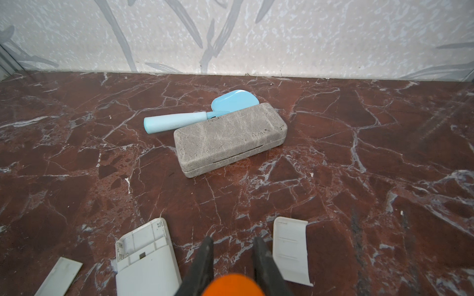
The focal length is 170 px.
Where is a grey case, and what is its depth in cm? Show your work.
Location: (214, 142)
Edge pixels: (177, 155), (281, 119)
Apparent size = √((281 − 177)² + (155 − 119)²) = 110 px
Real size ≈ 15.8 cm
Depth = focal length × real size / apparent size = 170 × 15.8 / 110 = 24.4 cm
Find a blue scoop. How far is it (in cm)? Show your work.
Location: (237, 100)
Edge pixels: (144, 128), (253, 95)
Apparent size = √((253 − 144)² + (128 − 95)²) = 114 px
Real size ≈ 19.9 cm
Depth = focal length × real size / apparent size = 170 × 19.9 / 114 = 29.7 cm
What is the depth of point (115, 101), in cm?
36.3
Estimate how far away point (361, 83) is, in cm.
35.2
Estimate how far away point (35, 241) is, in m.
0.200
